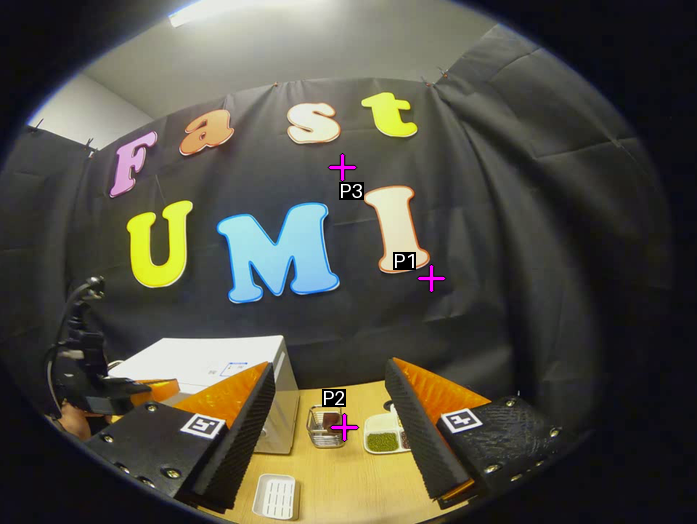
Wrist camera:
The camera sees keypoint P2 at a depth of 279 mm.
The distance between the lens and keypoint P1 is 700 mm.
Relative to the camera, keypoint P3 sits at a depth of 690 mm.
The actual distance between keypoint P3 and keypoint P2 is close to 759 mm.
